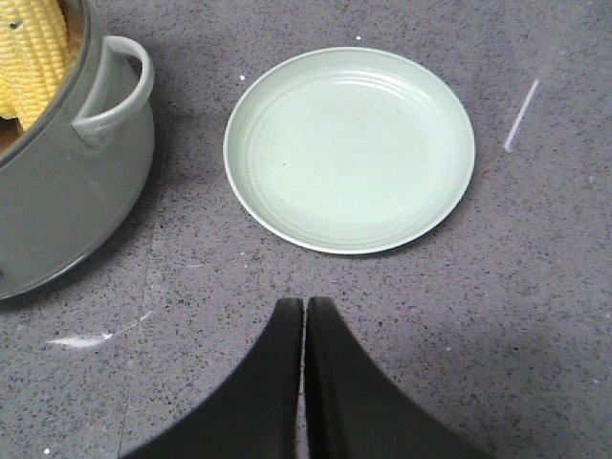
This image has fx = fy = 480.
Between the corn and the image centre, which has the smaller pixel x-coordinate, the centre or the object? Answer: the object
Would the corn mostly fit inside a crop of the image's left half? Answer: yes
